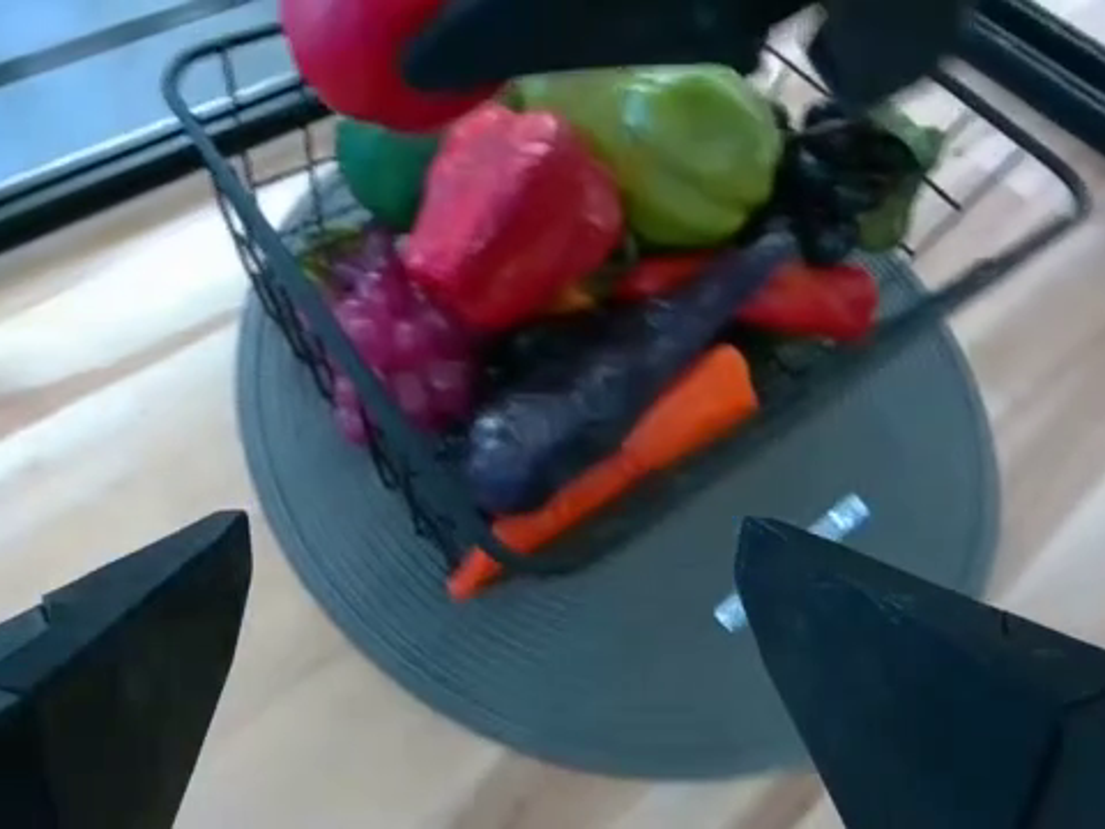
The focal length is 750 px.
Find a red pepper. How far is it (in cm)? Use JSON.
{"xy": [505, 208], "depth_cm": 24.2}
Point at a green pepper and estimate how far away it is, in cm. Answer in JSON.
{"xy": [668, 150], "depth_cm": 26.4}
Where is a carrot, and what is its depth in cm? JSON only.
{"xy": [625, 450], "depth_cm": 27.4}
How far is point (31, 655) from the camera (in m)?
0.063
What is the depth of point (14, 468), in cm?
30.7
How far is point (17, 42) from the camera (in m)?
1.659
